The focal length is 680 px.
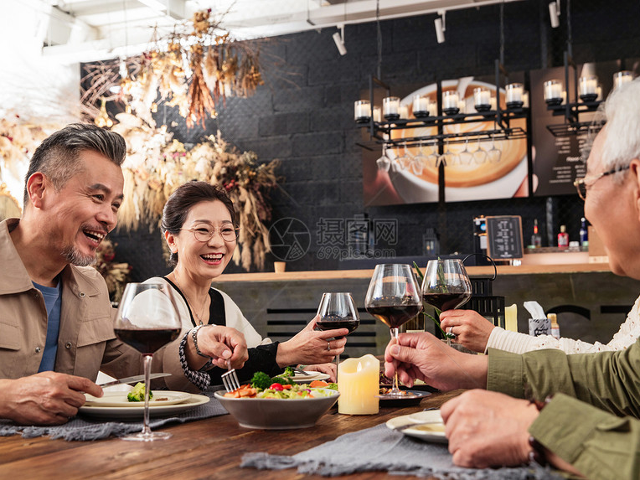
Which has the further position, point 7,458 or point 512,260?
point 512,260

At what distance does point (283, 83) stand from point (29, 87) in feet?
8.00

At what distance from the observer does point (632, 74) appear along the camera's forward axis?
4911 mm

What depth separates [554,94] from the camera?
191 inches

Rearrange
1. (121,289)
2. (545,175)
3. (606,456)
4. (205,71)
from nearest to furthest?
(606,456), (205,71), (545,175), (121,289)

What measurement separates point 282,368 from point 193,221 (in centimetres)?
105

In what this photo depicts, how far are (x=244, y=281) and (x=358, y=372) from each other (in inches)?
151

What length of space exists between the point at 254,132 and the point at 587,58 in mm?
3340

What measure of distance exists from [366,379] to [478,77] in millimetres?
5241

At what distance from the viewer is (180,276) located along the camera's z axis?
2669 mm

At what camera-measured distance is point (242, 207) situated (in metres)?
6.49

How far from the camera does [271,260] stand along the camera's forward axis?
6.96 meters

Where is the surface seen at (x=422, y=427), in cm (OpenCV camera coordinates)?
(17, 31, 111)

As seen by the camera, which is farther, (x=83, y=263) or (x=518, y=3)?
(x=518, y=3)

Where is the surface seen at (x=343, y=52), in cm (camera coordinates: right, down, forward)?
(21, -170, 612)

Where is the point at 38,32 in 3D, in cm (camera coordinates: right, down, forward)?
(-293, -216, 709)

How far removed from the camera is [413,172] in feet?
21.0

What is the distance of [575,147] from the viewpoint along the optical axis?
5.85 m

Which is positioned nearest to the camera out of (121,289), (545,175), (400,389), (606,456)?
(606,456)

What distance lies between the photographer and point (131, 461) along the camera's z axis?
988 mm

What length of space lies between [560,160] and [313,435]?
524cm

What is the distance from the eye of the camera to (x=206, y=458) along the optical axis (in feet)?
3.30
